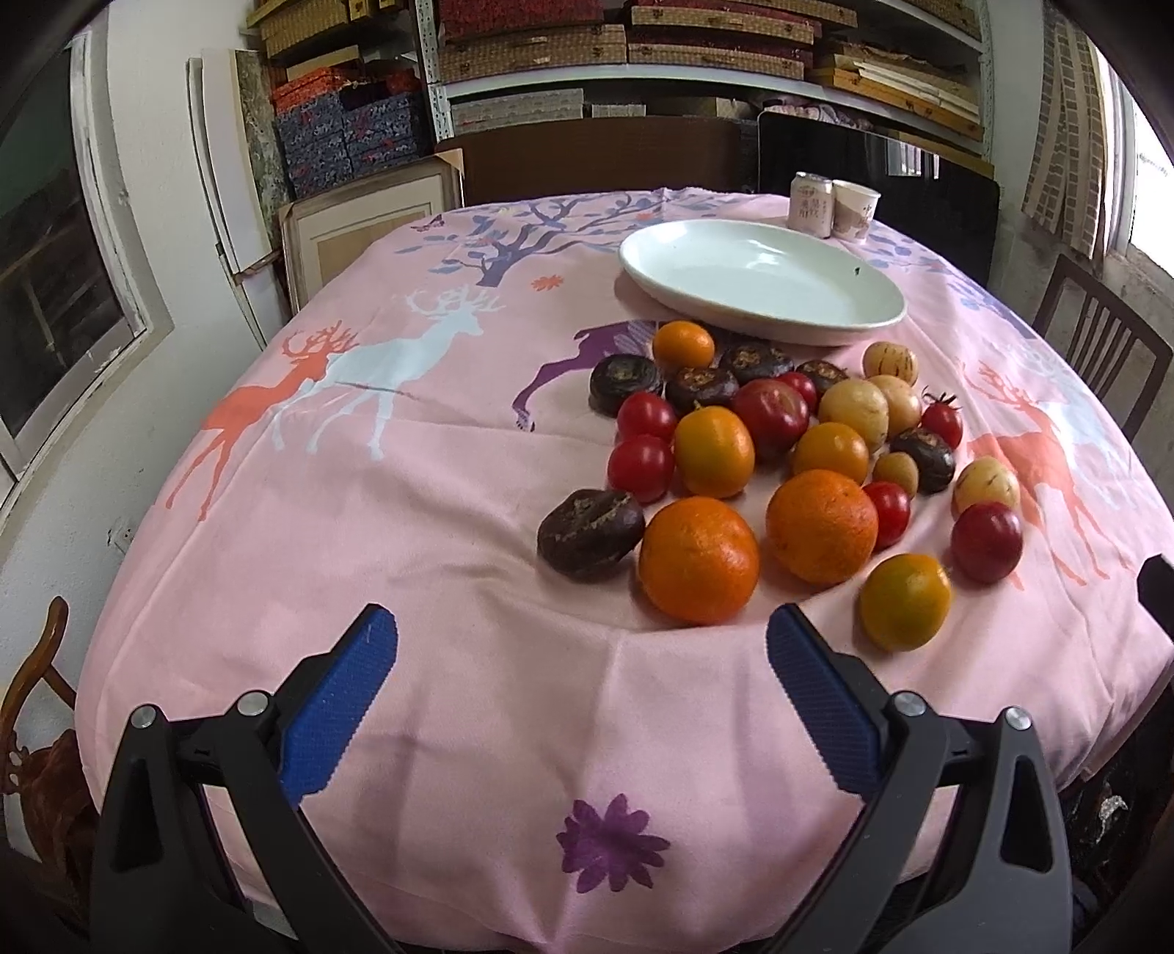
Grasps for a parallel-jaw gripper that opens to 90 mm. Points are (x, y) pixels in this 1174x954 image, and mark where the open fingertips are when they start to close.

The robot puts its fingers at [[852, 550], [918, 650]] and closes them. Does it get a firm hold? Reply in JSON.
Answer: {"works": false, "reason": "finger_hits_object"}

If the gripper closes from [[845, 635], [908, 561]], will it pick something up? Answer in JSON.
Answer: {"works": true}

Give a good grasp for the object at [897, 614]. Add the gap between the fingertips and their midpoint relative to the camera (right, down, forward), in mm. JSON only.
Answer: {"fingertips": [[828, 663], [951, 573]], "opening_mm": 79, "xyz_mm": [121, 50, 135]}

